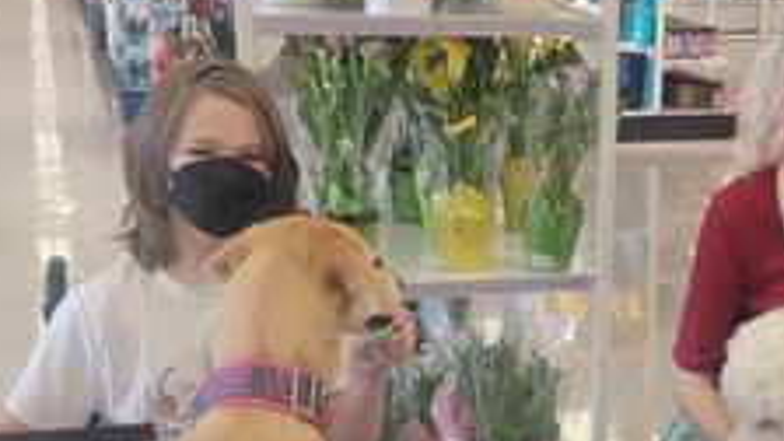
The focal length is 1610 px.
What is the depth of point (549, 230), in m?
3.10
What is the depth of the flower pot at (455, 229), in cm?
304.3
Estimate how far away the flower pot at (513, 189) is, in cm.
311.9
